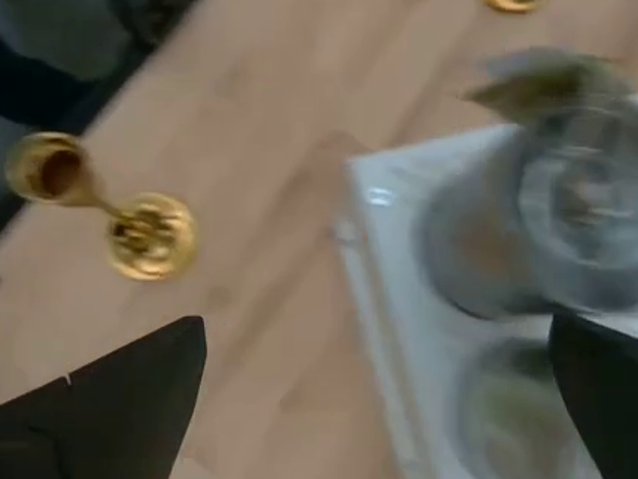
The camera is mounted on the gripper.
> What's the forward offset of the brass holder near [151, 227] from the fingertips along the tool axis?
Roughly 9.8 in
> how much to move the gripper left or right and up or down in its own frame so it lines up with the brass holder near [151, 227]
5.8 in to the left, then 2.2 in down
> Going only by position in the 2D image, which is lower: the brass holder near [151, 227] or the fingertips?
The fingertips
